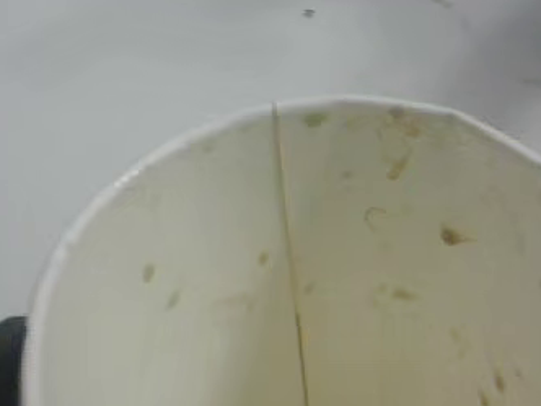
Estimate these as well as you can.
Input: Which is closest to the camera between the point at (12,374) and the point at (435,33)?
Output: The point at (12,374)
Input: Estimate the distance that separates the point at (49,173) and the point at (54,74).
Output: 0.053 m
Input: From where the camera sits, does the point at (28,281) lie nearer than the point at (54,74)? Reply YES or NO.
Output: YES
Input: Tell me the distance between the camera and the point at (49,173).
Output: 0.318 m
